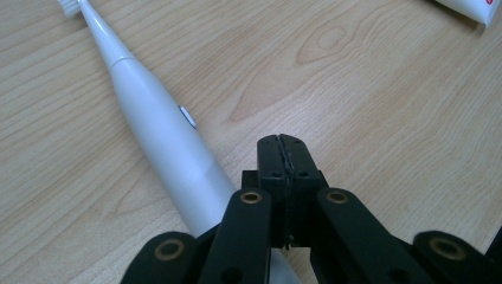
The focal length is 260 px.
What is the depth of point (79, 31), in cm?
15.7
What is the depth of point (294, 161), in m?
0.084
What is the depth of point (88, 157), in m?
0.125
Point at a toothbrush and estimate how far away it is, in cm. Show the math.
Position in the image: (158, 134)
Edge pixels: (127, 119), (169, 94)
Size in pixels = √((169 − 127)² + (119 − 94)²) = 49 px
True size ≈ 2.4 cm
Distance from the camera = focal length × true size ÷ size in pixels = 260 × 2.4 ÷ 49 = 12.7 cm
